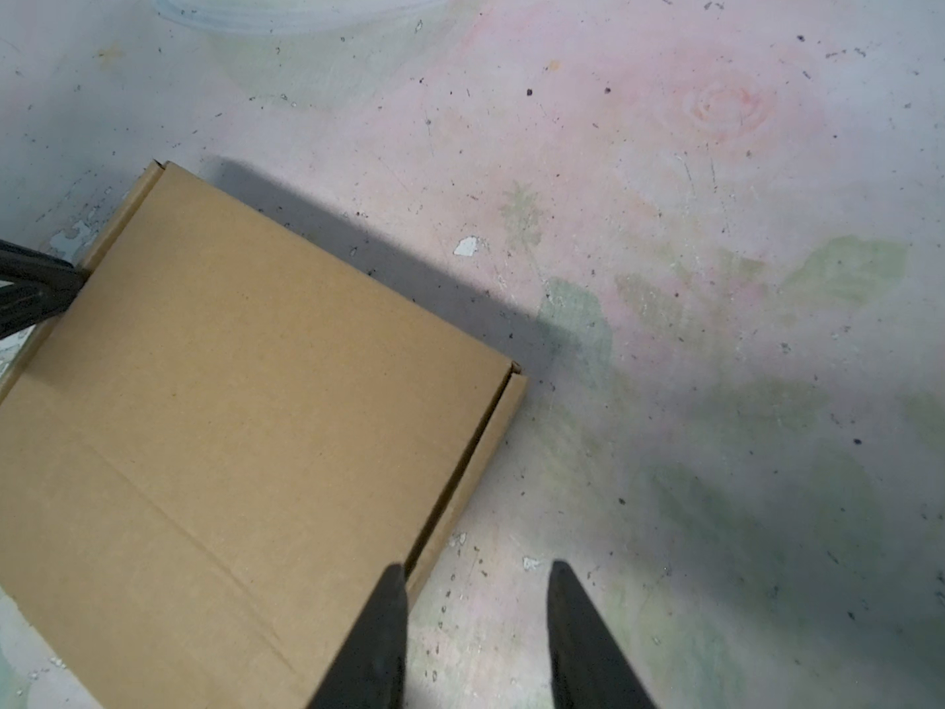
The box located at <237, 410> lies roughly 0.13 m from the fingertips.
